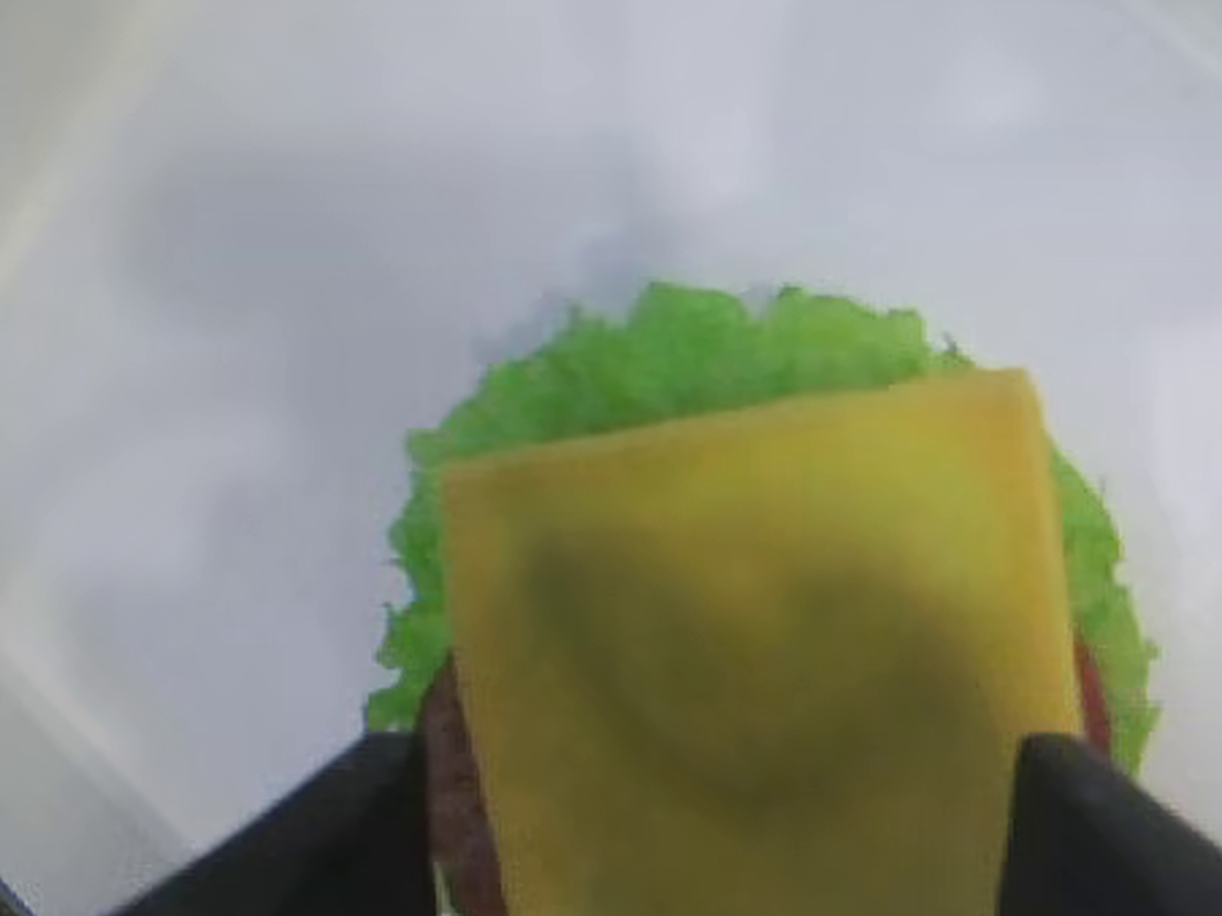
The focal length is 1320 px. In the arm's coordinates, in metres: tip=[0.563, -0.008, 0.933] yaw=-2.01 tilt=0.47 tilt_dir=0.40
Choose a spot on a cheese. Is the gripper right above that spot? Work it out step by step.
Cheese: pixel (770, 738)
Where the gripper would land: (845, 739)
Error right in the image ~ -0.009 m
Error up in the image ~ -0.001 m
Image right, in the arm's axes = (cos(yaw), sin(yaw)) = (cos(-2.01), sin(-2.01)) = (-0.425, -0.905)
Image up, in the arm's axes = (-sin(yaw), cos(yaw)) = (0.905, -0.425)
Move = error right * image right + error up * image up = -0.009 * (-0.425, -0.905) + (-0.001) * (0.905, -0.425) = (0.003, 0.009) m
New position = tip + move = (0.563, -0.008) + (0.003, 0.009) = (0.566, 0.001) m
Distance to move = sqrt(0.003**2 + 0.009**2) = 0.009 m
Lined up (within 0.02 m)? 0.009 < 0.02, so yes
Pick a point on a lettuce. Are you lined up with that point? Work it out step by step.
Lettuce: pixel (741, 331)
Where the gripper would land: (845, 739)
Error right in the image ~ -0.023 m
Error up in the image ~ 0.053 m
Image right, in the arm's axes = (cos(yaw), sin(yaw)) = (cos(-2.01), sin(-2.01)) = (-0.425, -0.905)
Image up, in the arm's axes = (-sin(yaw), cos(yaw)) = (0.905, -0.425)
Move = error right * image right + error up * image up = -0.023 * (-0.425, -0.905) + 0.053 * (0.905, -0.425) = (0.058, -0.002) m
New position = tip + move = (0.563, -0.008) + (0.058, -0.002) = (0.621, -0.010) m
Distance to move = sqrt(0.058**2 + (-0.002)**2) = 0.058 m
Lined up (within 0.02 m)? 0.058 >= 0.02, so no
